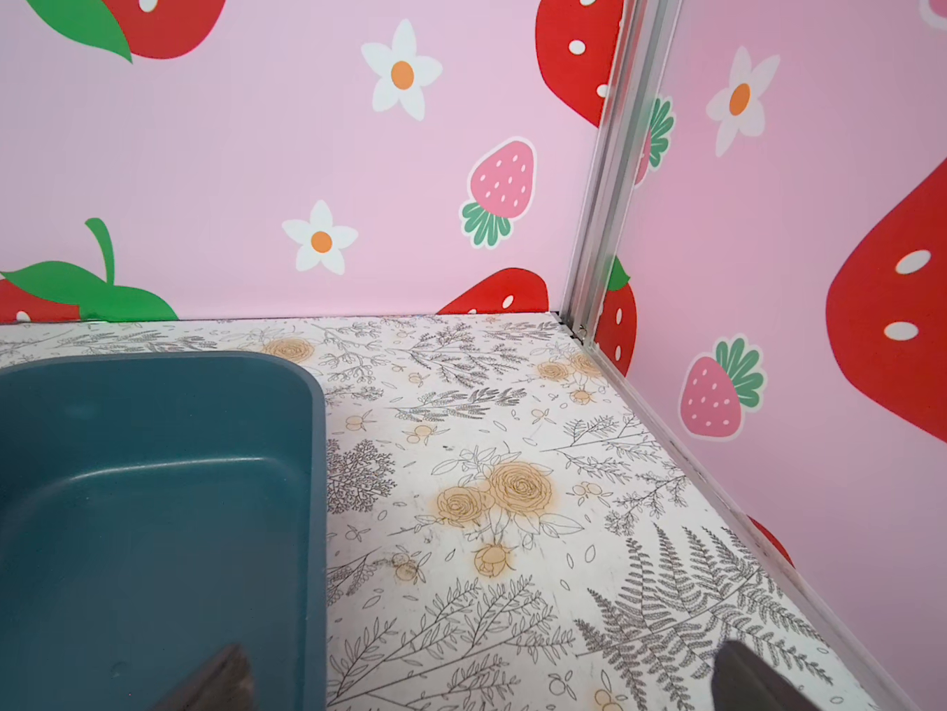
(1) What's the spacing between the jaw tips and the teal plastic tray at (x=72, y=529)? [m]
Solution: 0.239 meters
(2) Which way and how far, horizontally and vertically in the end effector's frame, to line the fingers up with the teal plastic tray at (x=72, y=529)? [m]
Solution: 0.197 meters to the left, then 0.066 meters down
